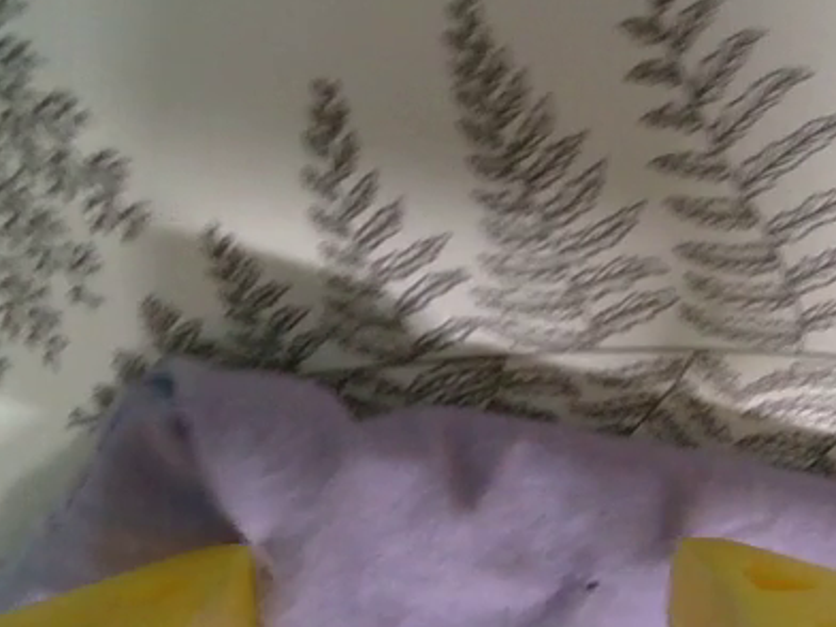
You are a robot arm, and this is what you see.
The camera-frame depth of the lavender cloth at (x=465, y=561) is 97 millimetres.
